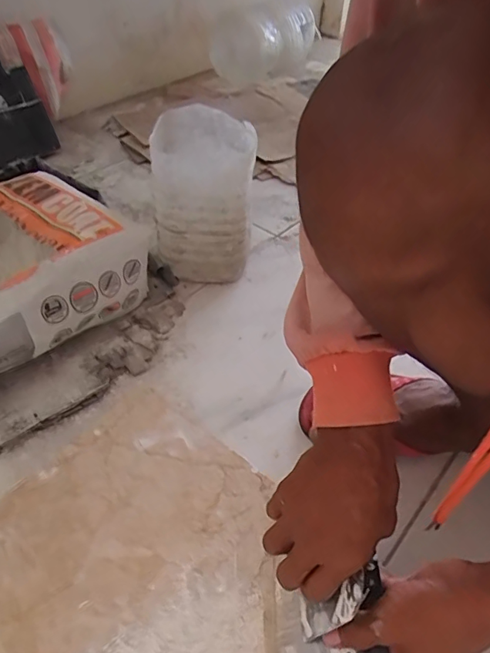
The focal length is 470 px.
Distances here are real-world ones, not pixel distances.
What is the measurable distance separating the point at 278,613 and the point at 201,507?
11.3cm

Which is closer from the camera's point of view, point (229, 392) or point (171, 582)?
point (171, 582)

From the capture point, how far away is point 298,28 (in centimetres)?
126.8

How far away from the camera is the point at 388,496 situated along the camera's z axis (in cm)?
32.7

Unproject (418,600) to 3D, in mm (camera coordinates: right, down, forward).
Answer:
(117, 185, 318)

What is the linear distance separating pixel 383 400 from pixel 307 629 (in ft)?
0.639

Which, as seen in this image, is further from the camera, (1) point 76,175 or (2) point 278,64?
(2) point 278,64

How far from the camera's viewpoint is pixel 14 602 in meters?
0.392

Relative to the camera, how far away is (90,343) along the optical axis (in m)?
0.589

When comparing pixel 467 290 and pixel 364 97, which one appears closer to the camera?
pixel 364 97

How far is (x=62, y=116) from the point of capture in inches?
40.17

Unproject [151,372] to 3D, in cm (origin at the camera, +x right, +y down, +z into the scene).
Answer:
(-11.4, 5.5, 57.2)

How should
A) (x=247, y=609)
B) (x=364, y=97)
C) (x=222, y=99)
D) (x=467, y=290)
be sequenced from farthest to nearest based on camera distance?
1. (x=222, y=99)
2. (x=247, y=609)
3. (x=467, y=290)
4. (x=364, y=97)

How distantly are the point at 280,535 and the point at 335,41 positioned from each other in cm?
162.1

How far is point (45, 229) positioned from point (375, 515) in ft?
1.527

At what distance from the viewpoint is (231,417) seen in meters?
0.535

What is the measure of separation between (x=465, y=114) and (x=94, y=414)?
0.478 meters

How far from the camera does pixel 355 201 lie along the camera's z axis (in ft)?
0.567

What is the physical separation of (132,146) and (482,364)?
92.2 centimetres

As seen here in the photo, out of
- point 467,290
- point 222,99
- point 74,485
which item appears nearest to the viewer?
point 467,290

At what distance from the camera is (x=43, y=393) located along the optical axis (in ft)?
1.757

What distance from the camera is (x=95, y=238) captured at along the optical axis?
1.820 ft

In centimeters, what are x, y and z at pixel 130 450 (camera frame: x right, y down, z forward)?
(-12.0, 12.9, 48.9)
